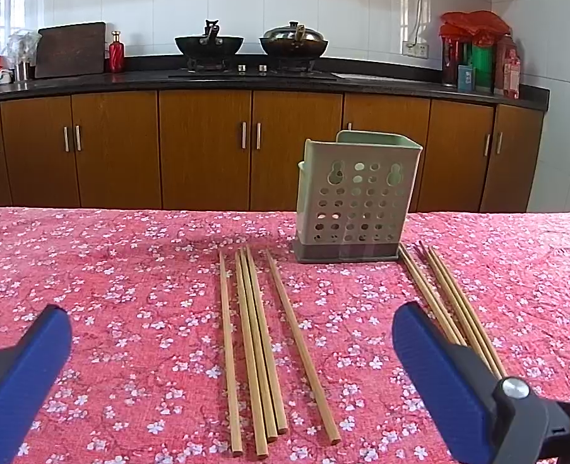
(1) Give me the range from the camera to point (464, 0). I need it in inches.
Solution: Approximately 76.0 inches
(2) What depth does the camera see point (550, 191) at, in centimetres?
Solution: Approximately 170.7 centimetres
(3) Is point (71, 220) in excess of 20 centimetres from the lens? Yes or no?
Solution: Yes
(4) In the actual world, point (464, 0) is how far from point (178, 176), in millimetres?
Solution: Approximately 2030 millimetres
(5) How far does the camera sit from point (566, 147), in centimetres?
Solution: Approximately 156.2 centimetres
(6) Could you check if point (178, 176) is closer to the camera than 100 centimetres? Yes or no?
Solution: No
